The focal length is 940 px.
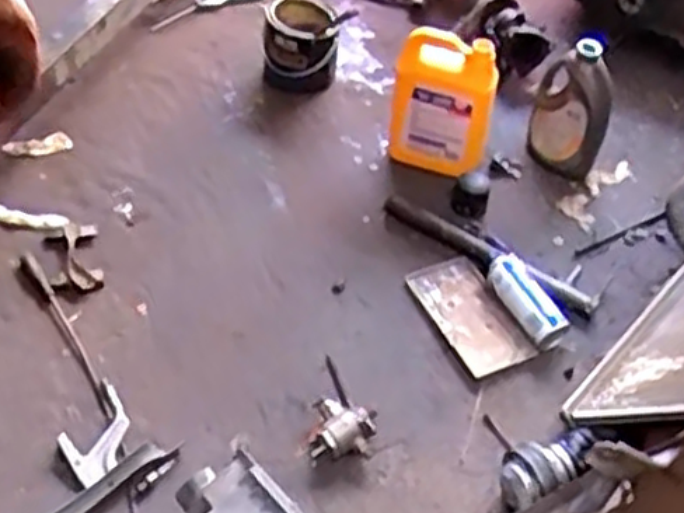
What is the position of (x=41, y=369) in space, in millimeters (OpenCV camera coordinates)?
(-478, 179, 1529)

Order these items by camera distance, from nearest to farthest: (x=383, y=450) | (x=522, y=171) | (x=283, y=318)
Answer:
(x=383, y=450) < (x=283, y=318) < (x=522, y=171)

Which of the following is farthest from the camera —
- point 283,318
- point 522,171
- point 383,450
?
point 522,171

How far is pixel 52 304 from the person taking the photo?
159.4 cm

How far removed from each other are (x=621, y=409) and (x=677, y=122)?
82.2 centimetres

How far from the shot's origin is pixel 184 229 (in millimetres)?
1762

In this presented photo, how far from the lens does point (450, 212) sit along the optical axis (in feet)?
5.82

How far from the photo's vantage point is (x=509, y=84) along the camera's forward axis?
1.95 m

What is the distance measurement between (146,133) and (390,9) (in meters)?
0.66

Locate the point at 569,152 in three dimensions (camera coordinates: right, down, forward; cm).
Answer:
(42.1, -19.3, 172.2)

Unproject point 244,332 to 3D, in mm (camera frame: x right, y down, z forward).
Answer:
(-164, 129, 1608)

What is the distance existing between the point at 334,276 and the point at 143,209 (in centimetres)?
38.3

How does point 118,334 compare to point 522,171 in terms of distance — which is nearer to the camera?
point 118,334

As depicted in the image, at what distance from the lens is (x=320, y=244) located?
173.8 cm

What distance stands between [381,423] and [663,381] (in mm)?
431

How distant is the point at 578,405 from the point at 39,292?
90.3cm

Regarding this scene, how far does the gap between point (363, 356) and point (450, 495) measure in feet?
0.91

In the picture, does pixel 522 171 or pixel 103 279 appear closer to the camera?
pixel 103 279

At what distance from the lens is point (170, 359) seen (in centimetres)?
156.3

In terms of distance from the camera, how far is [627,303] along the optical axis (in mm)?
1666

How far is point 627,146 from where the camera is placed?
1.84 metres

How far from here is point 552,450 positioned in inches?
53.46

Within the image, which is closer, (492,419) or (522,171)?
(492,419)
